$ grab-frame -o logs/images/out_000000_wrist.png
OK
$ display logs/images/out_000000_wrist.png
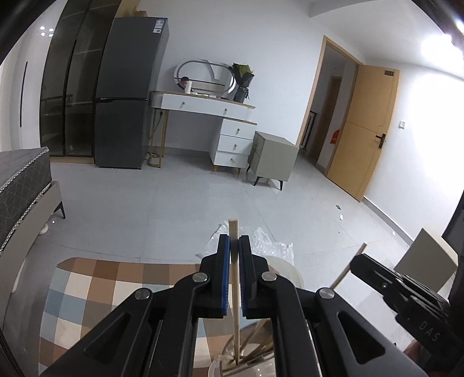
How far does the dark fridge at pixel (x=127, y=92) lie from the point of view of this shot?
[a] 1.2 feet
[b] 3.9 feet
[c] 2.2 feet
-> [b] 3.9 feet
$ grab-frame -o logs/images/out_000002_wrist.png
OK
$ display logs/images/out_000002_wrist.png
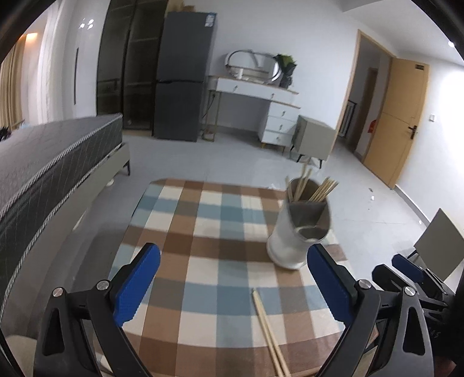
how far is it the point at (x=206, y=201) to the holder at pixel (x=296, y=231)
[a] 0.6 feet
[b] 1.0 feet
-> [b] 1.0 feet
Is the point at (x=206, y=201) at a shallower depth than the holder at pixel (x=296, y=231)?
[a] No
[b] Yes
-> [a] No
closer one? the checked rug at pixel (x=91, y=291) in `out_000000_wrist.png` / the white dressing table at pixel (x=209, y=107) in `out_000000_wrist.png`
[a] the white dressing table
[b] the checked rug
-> [b] the checked rug
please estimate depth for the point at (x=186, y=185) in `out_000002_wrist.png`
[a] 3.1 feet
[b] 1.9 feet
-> [b] 1.9 feet
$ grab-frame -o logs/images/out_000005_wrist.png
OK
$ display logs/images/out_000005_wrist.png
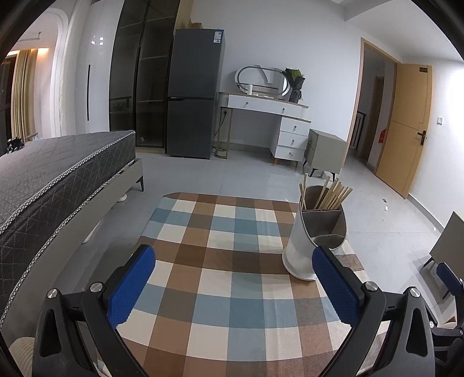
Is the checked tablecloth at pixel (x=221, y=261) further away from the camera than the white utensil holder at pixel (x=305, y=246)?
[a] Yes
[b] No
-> [a] Yes
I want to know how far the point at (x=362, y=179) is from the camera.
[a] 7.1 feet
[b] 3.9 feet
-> [a] 7.1 feet
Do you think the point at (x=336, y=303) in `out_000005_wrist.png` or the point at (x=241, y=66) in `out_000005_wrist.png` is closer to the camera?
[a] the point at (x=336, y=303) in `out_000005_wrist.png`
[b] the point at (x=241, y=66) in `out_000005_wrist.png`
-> [a] the point at (x=336, y=303) in `out_000005_wrist.png`
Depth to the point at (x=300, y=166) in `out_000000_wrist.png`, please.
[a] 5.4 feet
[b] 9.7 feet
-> [b] 9.7 feet
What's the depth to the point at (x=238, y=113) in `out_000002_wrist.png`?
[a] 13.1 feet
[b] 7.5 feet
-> [b] 7.5 feet
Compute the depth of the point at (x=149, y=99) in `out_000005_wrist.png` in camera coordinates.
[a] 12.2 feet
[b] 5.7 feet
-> [b] 5.7 feet
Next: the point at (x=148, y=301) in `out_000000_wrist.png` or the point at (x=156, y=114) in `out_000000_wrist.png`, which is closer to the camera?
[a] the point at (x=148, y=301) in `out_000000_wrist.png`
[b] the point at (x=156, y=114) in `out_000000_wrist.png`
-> [a] the point at (x=148, y=301) in `out_000000_wrist.png`
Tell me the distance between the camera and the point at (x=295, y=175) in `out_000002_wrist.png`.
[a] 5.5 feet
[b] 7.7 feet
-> [a] 5.5 feet
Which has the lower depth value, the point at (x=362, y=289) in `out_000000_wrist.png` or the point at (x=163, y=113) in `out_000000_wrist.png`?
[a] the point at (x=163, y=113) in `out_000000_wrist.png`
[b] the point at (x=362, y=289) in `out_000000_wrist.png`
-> [b] the point at (x=362, y=289) in `out_000000_wrist.png`
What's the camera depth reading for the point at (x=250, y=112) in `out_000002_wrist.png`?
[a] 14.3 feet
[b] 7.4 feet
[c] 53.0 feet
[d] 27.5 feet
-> [b] 7.4 feet
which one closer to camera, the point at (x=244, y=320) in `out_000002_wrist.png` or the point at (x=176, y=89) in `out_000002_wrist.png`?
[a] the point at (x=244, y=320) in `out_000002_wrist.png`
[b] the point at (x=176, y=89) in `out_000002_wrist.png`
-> [a] the point at (x=244, y=320) in `out_000002_wrist.png`
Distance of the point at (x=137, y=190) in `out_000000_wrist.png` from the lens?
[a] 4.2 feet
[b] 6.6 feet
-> [a] 4.2 feet
